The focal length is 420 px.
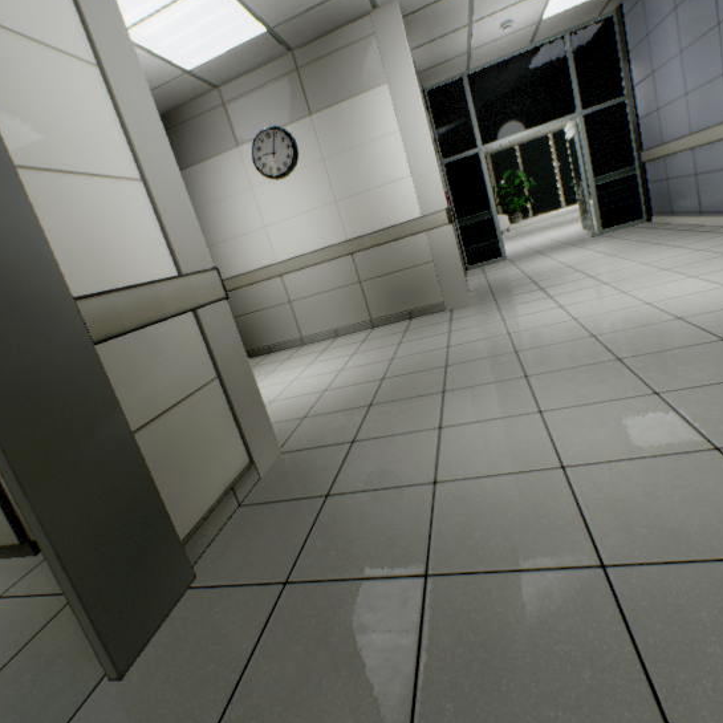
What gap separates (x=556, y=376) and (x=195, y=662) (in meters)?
2.17

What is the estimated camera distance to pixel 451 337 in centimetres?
393

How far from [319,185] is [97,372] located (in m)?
4.20

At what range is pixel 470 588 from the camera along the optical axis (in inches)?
50.4

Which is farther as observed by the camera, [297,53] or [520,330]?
[297,53]

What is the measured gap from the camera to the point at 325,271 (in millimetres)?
5337

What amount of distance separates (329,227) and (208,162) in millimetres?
1765

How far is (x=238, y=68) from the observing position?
15.0 feet

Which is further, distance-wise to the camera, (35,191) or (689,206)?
(689,206)

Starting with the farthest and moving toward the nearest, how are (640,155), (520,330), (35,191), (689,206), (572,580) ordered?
1. (640,155)
2. (689,206)
3. (520,330)
4. (35,191)
5. (572,580)

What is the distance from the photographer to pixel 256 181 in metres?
5.15

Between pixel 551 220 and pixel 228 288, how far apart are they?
39.8 ft

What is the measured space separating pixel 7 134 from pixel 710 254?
17.2ft

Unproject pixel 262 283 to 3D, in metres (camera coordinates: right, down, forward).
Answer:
(-1.33, -1.05, 5.58)

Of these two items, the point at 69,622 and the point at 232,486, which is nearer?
the point at 69,622

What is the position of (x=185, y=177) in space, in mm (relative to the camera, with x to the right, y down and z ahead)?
(-2293, -2399, 5334)

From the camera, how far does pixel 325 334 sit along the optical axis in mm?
5598

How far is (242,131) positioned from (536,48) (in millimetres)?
5200

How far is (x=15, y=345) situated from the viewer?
46.9 inches

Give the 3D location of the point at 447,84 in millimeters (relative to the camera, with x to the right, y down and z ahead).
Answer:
(1486, -4819, 7203)

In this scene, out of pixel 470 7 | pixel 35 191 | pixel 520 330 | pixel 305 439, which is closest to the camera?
pixel 35 191

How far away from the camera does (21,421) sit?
1174mm

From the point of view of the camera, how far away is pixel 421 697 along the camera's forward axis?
103 cm
